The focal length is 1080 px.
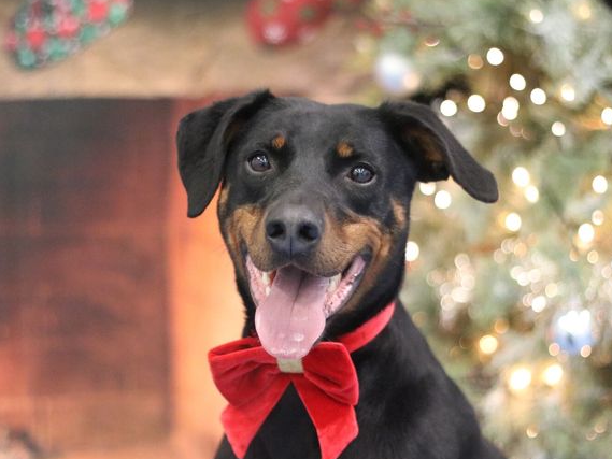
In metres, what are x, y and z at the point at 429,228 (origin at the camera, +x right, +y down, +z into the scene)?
(0.36, 0.00, 3.13)

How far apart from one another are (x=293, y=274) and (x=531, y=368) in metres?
1.28

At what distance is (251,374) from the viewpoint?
5.72 ft

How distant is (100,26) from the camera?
3326 mm

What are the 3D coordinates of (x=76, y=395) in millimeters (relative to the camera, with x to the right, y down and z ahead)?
(-750, 542, 3536)

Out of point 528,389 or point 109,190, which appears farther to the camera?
point 109,190

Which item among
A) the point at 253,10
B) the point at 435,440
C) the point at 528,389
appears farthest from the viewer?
the point at 253,10

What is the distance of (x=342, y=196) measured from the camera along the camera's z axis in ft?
5.57

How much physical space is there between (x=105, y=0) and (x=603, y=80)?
5.03 feet

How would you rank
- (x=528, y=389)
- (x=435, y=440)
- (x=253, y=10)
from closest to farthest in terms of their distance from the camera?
(x=435, y=440) → (x=528, y=389) → (x=253, y=10)

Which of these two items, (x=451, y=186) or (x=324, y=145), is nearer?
(x=324, y=145)

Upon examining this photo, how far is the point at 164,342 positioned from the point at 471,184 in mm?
2046

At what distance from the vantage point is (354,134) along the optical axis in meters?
1.75

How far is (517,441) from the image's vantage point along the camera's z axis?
284 cm

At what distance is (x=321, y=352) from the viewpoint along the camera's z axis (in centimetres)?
164

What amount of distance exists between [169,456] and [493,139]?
1.53 metres

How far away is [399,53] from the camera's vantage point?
3034 millimetres

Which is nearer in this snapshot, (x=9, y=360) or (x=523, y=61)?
(x=523, y=61)

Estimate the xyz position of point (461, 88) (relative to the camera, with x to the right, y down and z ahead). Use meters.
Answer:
(0.44, -0.40, 3.09)

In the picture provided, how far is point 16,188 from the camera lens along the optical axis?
3403mm

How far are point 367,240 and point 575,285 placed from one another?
1031mm

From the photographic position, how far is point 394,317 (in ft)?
5.85

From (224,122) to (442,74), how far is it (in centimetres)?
133
